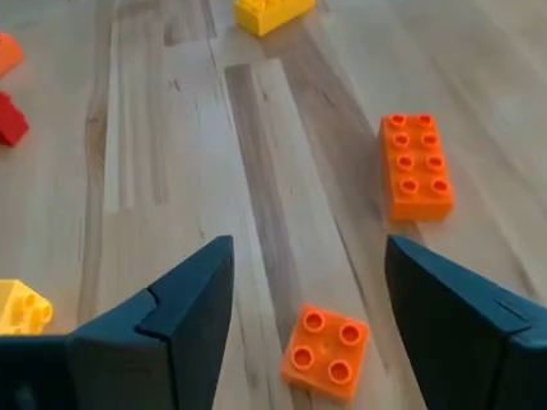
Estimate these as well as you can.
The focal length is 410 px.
Relative to the gripper's fingertips, the more distant of the small orange four-stud brick at (325, 352) and the small yellow brick at (5, 306) is the small yellow brick.
To line up with the gripper, the longer orange eight-stud brick at (417, 164) must be moved to the left in this image.
Toward the longer orange eight-stud brick at (417, 164), the small yellow brick at (5, 306) must move in the image in this vertical direction: up.
